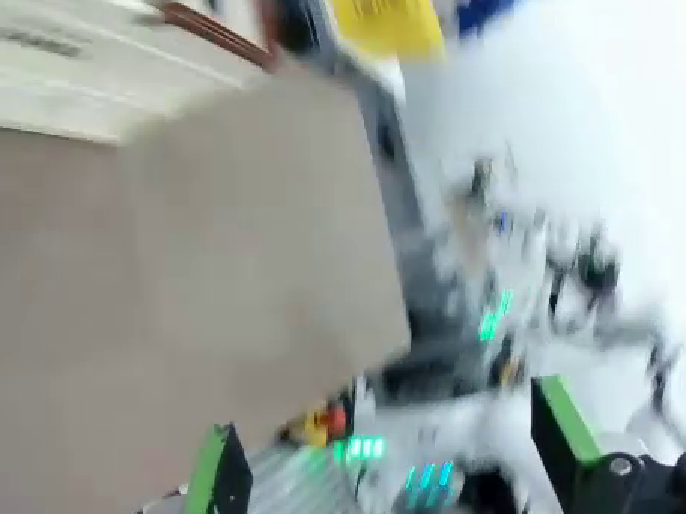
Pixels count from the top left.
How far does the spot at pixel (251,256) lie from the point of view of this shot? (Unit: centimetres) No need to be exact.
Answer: Its depth is about 72 cm.
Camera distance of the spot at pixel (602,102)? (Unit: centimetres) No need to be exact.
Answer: Close to 404 cm.
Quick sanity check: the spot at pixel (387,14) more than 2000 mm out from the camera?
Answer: No.
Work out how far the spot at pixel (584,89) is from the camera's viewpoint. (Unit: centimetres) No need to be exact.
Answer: Roughly 411 cm.
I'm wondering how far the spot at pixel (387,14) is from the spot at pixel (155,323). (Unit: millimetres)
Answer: Around 994 mm.
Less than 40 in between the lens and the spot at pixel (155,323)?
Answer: Yes.
